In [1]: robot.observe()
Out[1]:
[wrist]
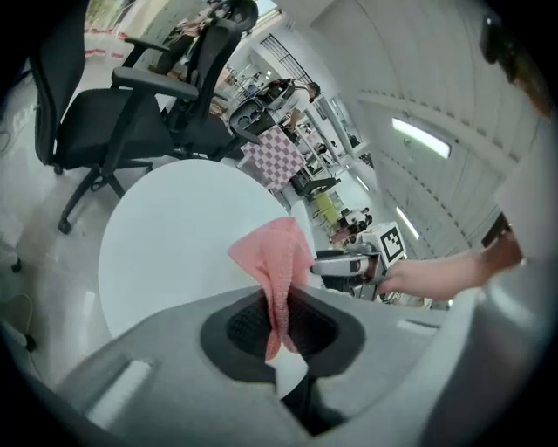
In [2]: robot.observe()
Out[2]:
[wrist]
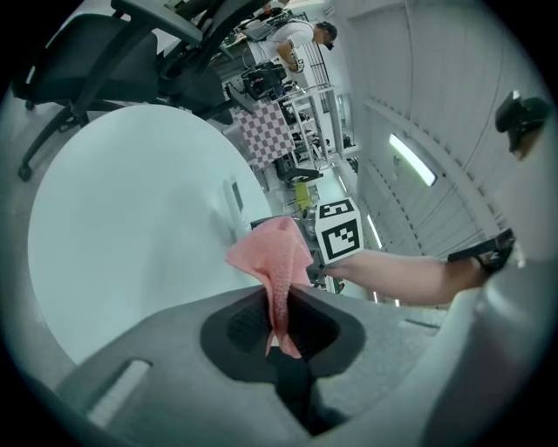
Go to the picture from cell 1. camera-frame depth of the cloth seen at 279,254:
102 mm
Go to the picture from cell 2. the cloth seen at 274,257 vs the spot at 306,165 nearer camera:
the cloth seen at 274,257
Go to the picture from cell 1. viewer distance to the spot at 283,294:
93 mm
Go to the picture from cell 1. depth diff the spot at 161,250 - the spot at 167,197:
-30 mm
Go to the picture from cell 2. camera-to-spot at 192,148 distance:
184 mm
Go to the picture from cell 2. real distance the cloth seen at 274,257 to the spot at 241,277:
178 mm
